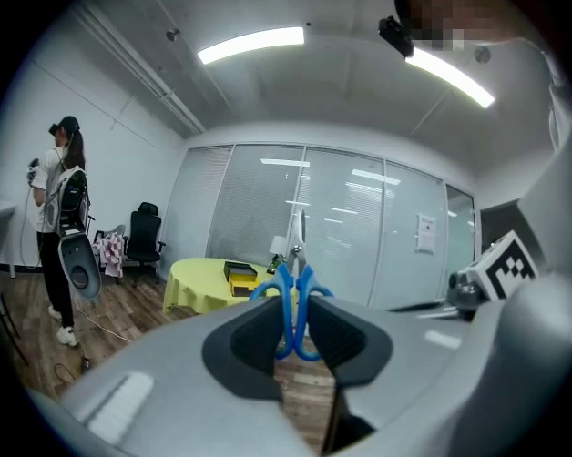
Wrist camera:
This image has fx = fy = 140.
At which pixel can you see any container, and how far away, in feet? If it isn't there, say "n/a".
(238,278), 2.9 ft

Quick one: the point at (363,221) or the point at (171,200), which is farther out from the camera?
the point at (171,200)

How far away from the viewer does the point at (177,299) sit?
2.0 ft

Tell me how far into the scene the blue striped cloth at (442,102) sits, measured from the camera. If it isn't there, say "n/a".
n/a

